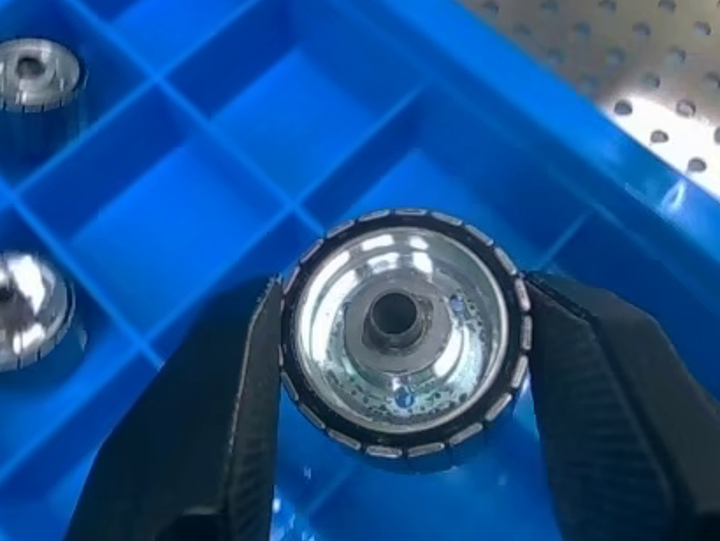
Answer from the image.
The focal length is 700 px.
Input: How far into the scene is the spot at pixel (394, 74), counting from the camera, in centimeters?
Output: The camera is 20 cm from the spot at pixel (394, 74).
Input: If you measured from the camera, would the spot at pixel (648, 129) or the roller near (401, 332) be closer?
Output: The roller near (401, 332) is in front.
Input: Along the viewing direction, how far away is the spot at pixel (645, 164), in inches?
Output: About 6 in.
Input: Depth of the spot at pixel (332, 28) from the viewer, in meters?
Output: 0.20 m or so.
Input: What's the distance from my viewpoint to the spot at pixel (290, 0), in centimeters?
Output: Roughly 21 cm from the viewpoint.
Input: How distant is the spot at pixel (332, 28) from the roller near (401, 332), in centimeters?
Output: Somewhere around 13 cm.
